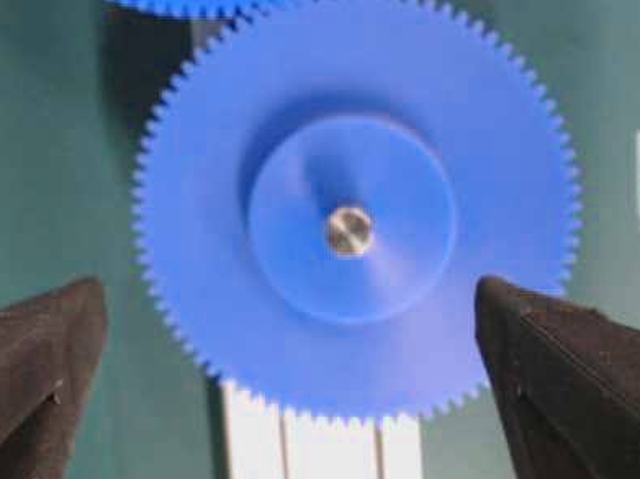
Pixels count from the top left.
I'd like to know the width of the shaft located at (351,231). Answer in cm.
~1.2 cm.
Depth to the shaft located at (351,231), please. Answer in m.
~0.256 m.
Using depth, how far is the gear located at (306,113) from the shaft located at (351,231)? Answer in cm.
~4.0 cm.
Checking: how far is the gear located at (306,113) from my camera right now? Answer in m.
~0.278 m.
